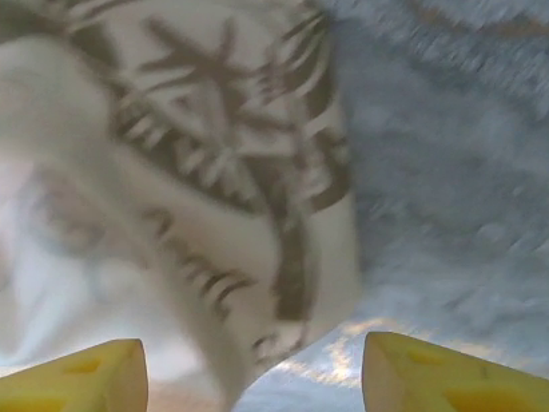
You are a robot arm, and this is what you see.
Along the viewing direction, how far away is point <307, 2>? [cm] Just the number.
11.7

Along the viewing direction, how far away is point <410, 209>? [cm] Just the number.
12.2

Along the viewing direction, how far away is point <90, 408>? [cm] Just the number.
6.8

Along the viewing direction, how far away is point <359, 129>? [cm] Just the number.
12.1

Along the viewing direction, how far away is point <275, 292>? [cm] Just the number.
12.0

Along the viewing direction, how far away is point <418, 345>? [cm] Just the number.
8.7

Checking: how far is point <275, 292> from point <418, 345>? [cm] Just the number.
4.0

